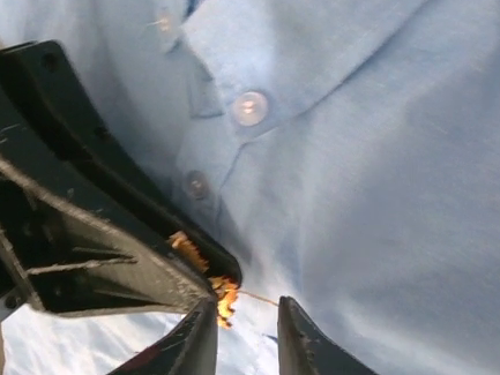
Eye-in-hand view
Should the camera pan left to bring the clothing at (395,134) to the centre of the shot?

no

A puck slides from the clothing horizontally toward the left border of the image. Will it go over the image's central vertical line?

yes

